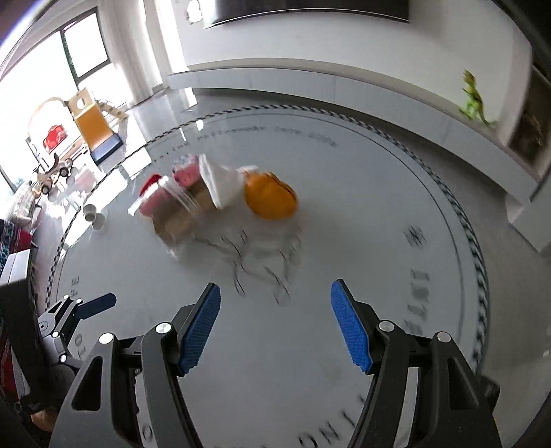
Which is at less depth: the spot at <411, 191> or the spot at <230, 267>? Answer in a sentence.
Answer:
It looks like the spot at <230, 267> is nearer.
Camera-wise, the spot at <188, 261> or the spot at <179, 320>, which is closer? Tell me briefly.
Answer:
The spot at <179, 320>, I think.
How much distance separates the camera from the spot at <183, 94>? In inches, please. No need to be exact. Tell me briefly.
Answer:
Somewhere near 88 in.
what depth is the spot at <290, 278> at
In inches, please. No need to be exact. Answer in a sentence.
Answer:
I'd say 9 in.
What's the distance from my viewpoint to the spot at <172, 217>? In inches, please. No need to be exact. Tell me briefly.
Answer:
Roughly 9 in.
